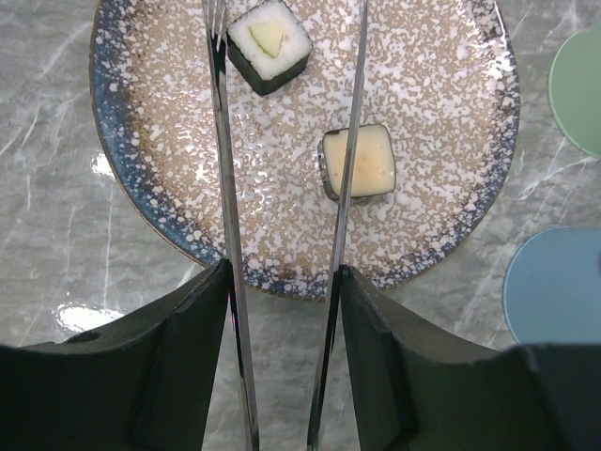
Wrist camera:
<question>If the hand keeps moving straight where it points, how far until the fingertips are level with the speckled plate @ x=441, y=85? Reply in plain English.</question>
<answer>In the gripper's forward direction, the gap from the tips to the speckled plate @ x=441, y=85 measures 0.160 meters.</answer>
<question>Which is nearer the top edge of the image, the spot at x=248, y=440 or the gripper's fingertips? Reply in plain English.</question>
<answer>The gripper's fingertips are closer to the top edge than the spot at x=248, y=440.</answer>
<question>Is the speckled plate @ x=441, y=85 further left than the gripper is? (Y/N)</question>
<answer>N.</answer>
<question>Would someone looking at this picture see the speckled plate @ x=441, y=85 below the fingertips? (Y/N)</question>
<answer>N.</answer>
